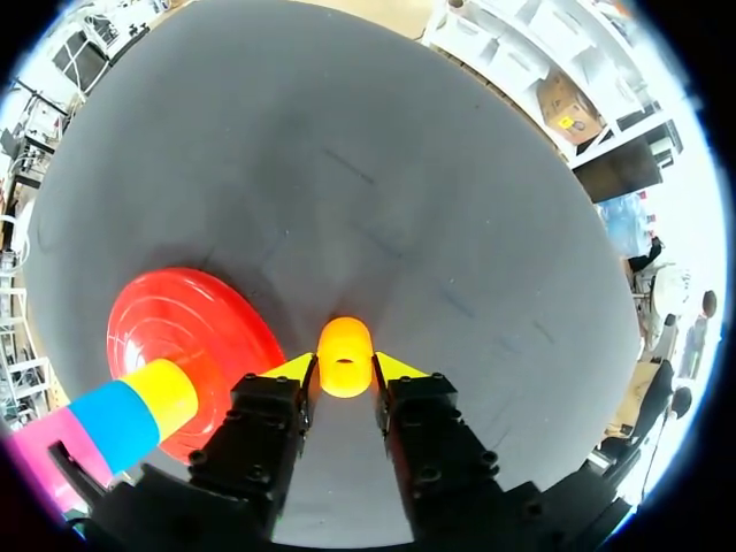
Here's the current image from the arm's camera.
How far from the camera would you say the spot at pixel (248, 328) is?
approximately 133mm

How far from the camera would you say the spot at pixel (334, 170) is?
approximately 151mm

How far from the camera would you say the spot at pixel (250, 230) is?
approximately 147mm

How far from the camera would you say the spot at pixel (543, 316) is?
approximately 155mm

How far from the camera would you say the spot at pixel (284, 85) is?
approximately 151mm

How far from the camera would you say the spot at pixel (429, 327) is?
approximately 151mm

